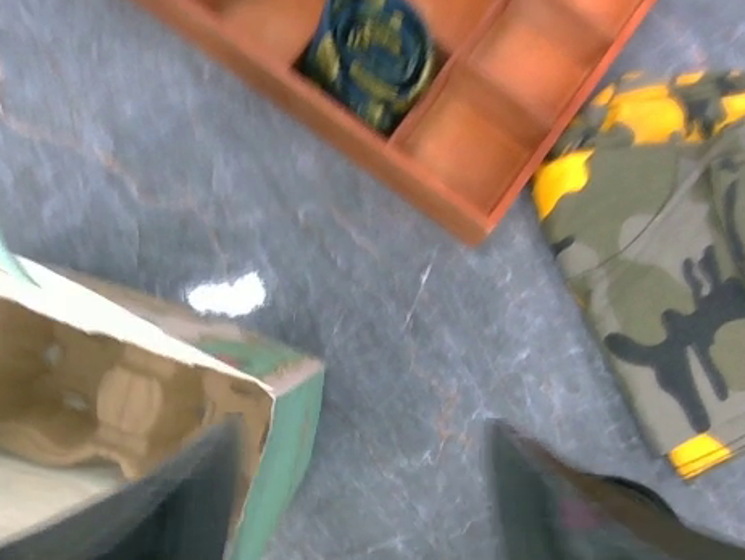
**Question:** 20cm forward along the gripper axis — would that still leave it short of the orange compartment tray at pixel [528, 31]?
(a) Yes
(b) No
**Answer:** a

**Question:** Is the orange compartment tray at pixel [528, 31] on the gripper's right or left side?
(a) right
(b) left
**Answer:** a

